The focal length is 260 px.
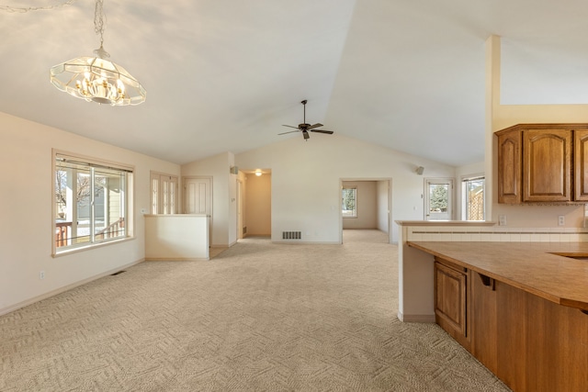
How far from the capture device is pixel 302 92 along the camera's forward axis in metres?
4.88

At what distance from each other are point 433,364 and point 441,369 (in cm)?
8

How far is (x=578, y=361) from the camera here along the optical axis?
1470mm

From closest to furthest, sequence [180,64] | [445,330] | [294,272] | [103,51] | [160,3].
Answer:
[103,51] → [160,3] → [445,330] → [180,64] → [294,272]

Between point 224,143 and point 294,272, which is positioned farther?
point 224,143

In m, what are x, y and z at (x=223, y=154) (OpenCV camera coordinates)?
(-2.05, -1.20, 7.54)

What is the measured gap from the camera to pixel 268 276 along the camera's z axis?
15.1 ft

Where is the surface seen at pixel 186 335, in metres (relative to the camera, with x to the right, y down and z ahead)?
(-1.07, 1.39, 2.58)

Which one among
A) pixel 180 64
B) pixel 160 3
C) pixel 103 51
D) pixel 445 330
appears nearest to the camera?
pixel 103 51

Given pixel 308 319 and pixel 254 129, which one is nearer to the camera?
pixel 308 319

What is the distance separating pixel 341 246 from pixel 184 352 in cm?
573

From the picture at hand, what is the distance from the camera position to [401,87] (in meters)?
4.29

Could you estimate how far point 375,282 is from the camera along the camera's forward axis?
169 inches

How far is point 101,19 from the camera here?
6.73 feet

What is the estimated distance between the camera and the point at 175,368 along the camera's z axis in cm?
207

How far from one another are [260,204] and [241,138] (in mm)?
3737

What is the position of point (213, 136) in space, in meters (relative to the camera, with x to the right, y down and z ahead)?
(-1.85, -1.37, 5.96)

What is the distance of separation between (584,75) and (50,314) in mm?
6881

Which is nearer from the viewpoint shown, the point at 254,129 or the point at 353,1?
the point at 353,1

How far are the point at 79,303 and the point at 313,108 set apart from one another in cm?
540

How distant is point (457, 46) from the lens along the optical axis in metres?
3.04

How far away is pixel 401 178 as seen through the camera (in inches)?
311

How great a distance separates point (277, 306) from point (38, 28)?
359 centimetres
